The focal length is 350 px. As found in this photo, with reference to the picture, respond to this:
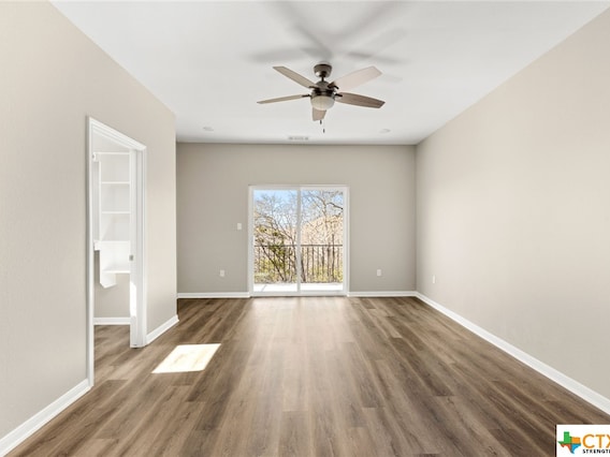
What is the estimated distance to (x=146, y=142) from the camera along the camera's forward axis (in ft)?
12.3

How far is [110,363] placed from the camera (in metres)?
3.23

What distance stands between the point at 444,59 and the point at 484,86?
892 millimetres

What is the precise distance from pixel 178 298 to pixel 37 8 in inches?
188

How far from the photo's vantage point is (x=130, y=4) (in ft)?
7.63

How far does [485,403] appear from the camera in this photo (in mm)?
2445

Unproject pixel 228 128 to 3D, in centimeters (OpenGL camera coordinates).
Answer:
(-116, 152, -524)

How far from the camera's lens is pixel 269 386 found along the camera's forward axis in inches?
107

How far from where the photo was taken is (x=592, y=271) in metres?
2.49

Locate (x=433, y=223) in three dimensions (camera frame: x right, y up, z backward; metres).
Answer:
(2.09, 0.08, -5.60)

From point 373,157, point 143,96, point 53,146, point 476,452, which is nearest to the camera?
point 476,452

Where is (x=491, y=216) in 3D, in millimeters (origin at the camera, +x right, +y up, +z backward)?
(2088, 138, -3851)

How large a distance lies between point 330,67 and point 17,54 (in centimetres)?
223

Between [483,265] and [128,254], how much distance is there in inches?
173

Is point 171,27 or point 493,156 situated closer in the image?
point 171,27

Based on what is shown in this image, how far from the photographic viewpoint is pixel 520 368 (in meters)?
3.07

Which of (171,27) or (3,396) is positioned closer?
(3,396)

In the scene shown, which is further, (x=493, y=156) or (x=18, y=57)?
(x=493, y=156)

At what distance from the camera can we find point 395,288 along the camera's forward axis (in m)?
6.39

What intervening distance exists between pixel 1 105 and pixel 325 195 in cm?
495

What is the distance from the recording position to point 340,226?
6.44 meters

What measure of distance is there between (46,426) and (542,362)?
3772 mm

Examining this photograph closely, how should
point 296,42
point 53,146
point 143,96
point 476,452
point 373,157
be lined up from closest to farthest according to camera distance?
point 476,452
point 53,146
point 296,42
point 143,96
point 373,157
